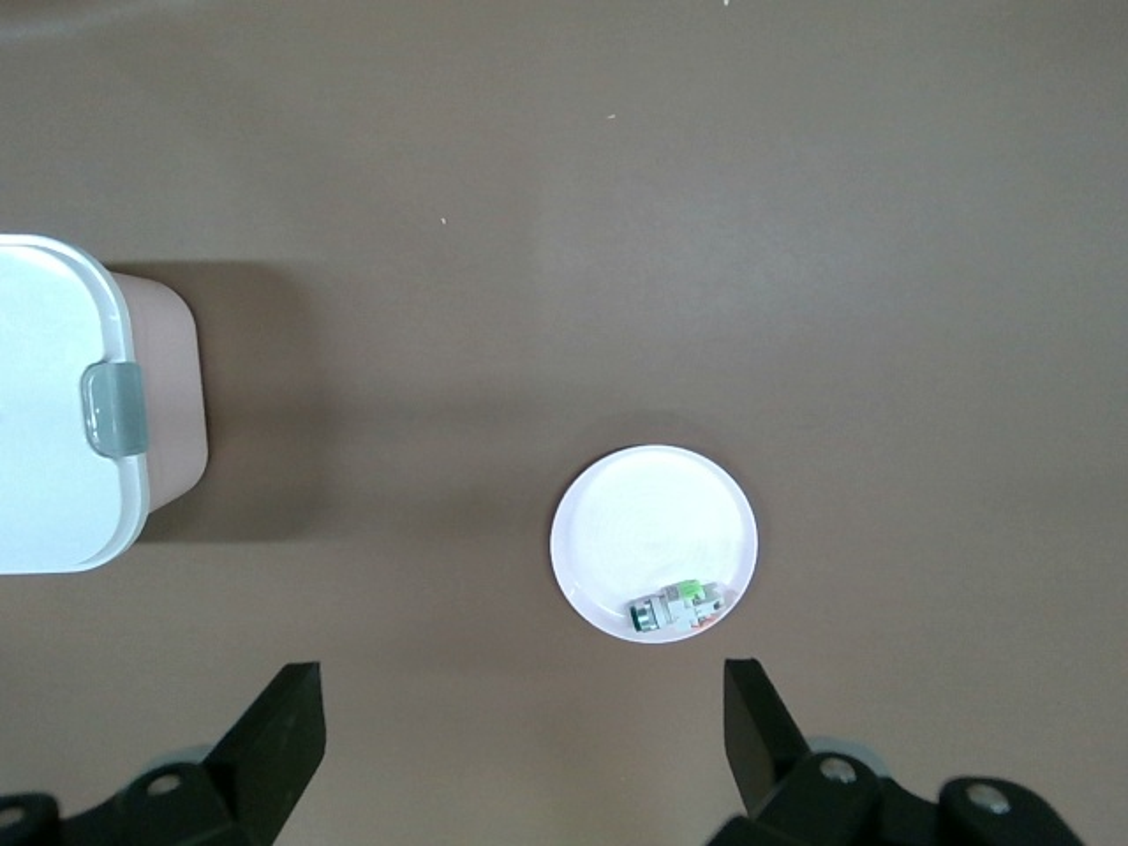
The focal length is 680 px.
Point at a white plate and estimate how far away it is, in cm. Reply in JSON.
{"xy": [653, 519], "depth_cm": 61.5}
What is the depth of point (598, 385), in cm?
60.6
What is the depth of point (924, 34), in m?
0.552
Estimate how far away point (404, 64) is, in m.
0.571
